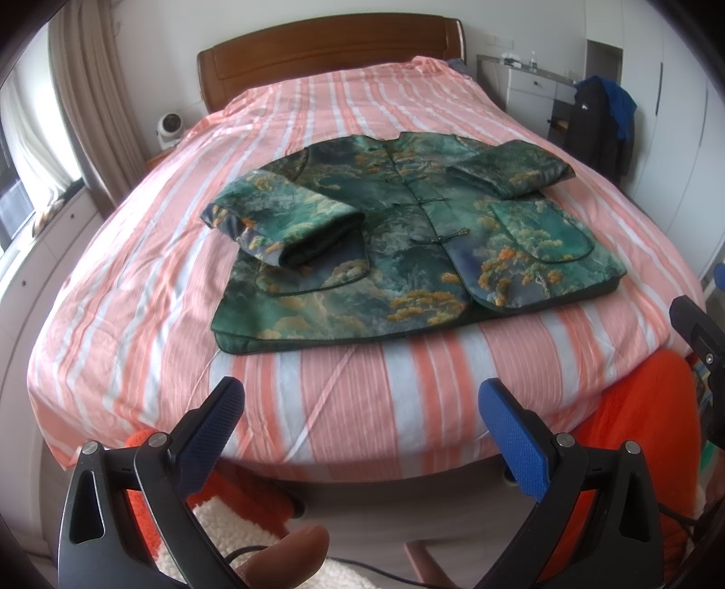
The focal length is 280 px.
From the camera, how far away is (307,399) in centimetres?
27.5

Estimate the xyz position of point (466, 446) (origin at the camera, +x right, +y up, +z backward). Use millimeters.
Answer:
(117, -159, -271)

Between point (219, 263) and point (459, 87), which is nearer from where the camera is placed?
point (219, 263)

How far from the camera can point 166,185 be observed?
69.1 cm

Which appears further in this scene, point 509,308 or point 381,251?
point 381,251

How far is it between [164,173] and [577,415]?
1410 millimetres

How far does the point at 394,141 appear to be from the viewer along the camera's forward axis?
66.6 centimetres

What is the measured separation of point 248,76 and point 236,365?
2229mm

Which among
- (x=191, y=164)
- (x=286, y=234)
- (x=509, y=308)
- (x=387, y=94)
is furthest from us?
(x=387, y=94)

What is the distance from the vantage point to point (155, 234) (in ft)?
1.662

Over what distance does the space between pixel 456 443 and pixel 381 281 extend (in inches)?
7.91

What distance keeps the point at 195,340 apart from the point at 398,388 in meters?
0.259

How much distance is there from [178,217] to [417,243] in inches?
21.60

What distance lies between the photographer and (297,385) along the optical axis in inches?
11.09

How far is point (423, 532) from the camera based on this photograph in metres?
0.567

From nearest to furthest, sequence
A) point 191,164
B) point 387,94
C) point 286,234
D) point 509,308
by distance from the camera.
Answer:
point 509,308 < point 286,234 < point 191,164 < point 387,94

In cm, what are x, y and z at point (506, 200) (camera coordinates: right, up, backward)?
(24.9, 17.9, -41.9)

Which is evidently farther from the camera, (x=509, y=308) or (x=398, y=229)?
(x=398, y=229)

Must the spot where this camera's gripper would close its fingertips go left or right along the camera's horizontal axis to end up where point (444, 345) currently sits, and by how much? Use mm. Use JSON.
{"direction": "right", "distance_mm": 88}

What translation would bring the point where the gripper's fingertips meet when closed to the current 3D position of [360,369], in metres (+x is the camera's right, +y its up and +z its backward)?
(0.000, -0.032, -0.156)

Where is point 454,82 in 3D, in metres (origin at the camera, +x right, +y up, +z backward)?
(0.626, 1.501, -1.399)

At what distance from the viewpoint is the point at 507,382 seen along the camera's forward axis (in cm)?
26.5

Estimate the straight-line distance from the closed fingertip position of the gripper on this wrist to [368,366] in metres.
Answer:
0.159

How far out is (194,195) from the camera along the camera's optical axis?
609mm

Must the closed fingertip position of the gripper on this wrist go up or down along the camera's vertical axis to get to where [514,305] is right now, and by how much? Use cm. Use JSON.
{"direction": "up", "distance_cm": 3.3}

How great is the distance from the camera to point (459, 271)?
0.320 m

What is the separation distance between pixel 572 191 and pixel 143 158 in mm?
3050
